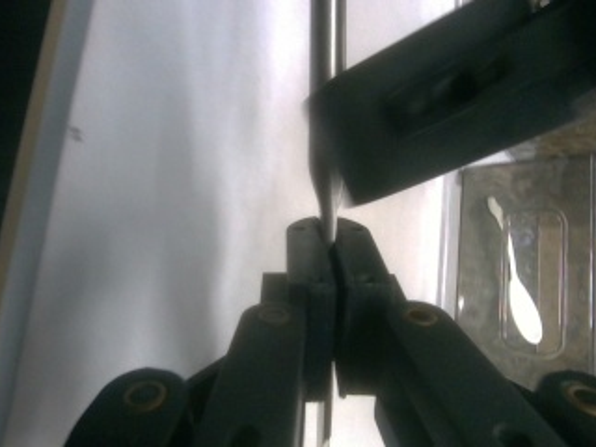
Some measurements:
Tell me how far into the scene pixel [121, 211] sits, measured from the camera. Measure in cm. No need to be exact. 10
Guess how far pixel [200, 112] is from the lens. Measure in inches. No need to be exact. 5
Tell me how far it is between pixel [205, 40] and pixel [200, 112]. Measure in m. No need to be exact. 0.02
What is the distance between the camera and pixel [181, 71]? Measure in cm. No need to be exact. 11
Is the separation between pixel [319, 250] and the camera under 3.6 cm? no
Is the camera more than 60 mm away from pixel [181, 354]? yes
